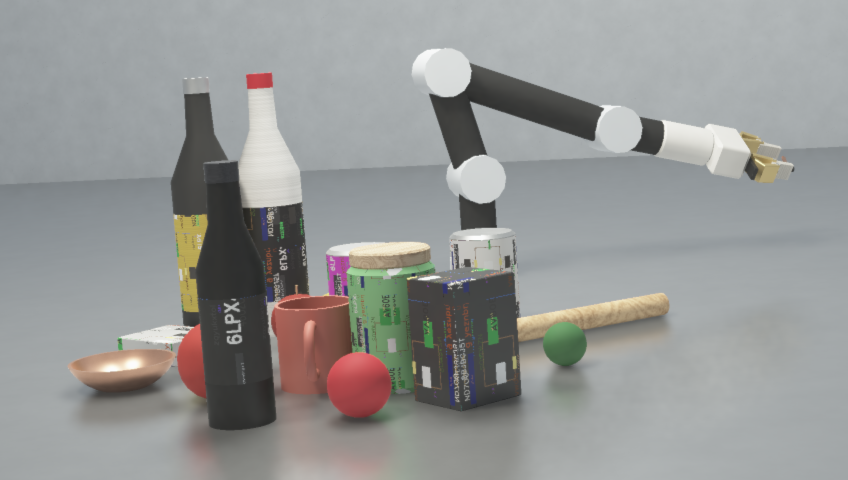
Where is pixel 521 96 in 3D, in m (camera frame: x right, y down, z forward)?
(0.132, -0.194, 1.969)

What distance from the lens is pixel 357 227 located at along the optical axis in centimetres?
268.2

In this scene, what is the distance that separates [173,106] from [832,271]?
2.67 m

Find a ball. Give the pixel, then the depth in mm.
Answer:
(359, 385), 1251 mm

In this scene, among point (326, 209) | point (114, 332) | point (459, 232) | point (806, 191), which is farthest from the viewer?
point (326, 209)

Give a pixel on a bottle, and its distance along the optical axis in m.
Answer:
[272, 197], 1.662 m

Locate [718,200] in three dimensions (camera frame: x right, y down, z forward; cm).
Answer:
(54.9, -7.4, 272.1)

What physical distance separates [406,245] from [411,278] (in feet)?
0.27

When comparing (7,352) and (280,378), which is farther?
(7,352)

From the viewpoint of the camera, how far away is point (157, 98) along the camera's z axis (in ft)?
13.77

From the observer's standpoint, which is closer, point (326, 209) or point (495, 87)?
point (495, 87)

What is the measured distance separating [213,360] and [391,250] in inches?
7.97

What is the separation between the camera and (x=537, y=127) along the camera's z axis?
391.1cm

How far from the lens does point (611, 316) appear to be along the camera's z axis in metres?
1.60

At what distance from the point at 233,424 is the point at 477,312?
233 mm

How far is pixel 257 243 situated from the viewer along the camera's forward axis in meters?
1.67

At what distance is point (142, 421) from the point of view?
1.32m

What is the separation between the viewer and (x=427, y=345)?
4.266ft

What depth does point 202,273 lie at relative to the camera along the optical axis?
1.25 m
